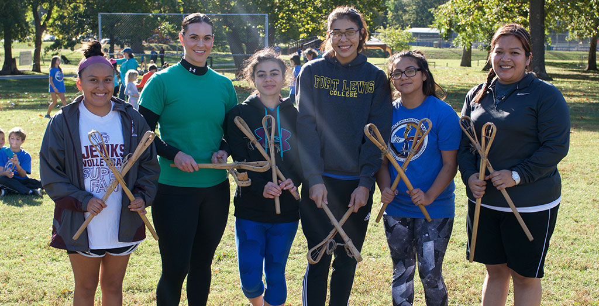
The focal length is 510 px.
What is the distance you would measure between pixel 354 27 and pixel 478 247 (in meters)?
1.60

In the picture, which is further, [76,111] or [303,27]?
[303,27]

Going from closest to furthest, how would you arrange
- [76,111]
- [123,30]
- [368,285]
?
[76,111]
[368,285]
[123,30]

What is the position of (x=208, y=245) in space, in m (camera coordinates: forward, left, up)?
(3.30, 0.59, -0.60)

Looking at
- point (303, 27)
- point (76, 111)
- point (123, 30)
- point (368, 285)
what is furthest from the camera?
point (303, 27)

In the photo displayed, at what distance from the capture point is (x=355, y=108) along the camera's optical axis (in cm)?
307

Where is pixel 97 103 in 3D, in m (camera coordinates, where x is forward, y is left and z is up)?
(2.84, 1.13, 0.28)

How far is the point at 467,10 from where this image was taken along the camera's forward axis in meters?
22.9

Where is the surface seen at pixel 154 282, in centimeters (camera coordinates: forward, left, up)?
(432, 123, -110)

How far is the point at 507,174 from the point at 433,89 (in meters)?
0.68

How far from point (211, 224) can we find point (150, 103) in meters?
0.85

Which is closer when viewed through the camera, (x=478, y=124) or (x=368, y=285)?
(x=478, y=124)

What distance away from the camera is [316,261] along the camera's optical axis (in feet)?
9.91

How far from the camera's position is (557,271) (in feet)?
14.7

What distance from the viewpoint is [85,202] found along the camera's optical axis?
106 inches

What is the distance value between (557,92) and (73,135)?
278 centimetres

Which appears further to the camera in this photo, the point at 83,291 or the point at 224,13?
the point at 224,13

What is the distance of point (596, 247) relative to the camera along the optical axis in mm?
5031

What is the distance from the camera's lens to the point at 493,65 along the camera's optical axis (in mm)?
3111

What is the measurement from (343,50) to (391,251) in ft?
4.25

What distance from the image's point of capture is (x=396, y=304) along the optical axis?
3.21m

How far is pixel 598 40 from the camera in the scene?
60.1 meters

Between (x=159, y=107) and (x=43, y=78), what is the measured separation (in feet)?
84.7
